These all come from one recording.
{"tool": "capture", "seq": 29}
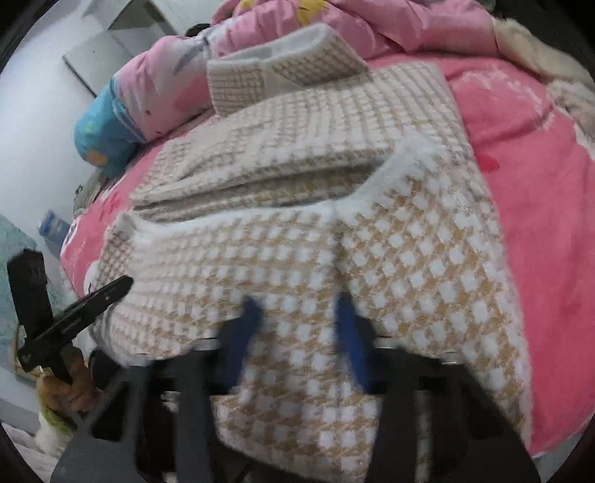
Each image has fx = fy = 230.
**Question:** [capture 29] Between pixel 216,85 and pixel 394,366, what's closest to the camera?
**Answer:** pixel 394,366

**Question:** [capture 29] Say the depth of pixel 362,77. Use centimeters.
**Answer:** about 20.1 centimeters

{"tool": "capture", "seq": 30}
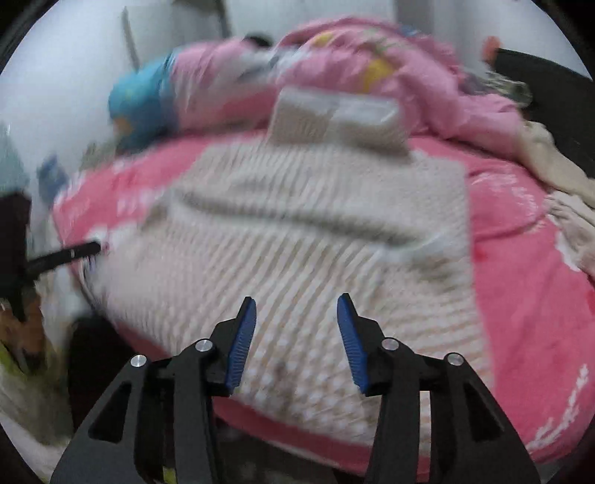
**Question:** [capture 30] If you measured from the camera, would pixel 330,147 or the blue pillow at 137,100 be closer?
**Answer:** pixel 330,147

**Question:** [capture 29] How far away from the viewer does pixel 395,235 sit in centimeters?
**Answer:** about 11.7 centimeters

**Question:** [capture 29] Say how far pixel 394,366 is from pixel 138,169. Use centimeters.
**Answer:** about 71.5 centimeters

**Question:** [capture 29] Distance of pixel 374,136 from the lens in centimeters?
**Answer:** about 14.3 centimeters

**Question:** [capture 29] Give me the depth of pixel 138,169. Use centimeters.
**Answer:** about 52.1 centimeters

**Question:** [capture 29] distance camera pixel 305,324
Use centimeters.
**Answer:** about 11.5 centimeters

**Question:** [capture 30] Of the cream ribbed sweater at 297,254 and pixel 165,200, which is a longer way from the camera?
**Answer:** pixel 165,200

